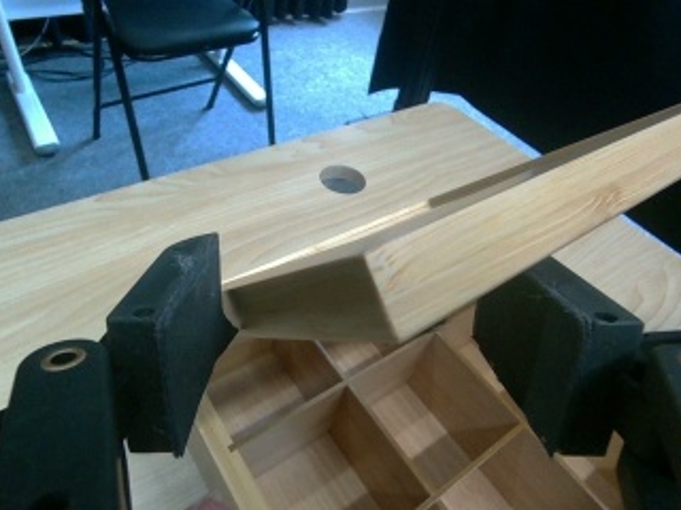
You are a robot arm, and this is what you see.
The surface at (290, 60) or the surface at (188, 107): which one is farther away from the camera? -> The surface at (290, 60)
What's the camera depth reading for the surface at (384, 73) (m)? No need to be exact. -> 1.5 metres
Give the depth of the surface at (45, 294) relative to the camera. In m, please. No need to be exact. -> 0.3 metres
From where this photo was taken, how far away is the surface at (524, 28) (m)? No need to be exact. -> 1.2 metres
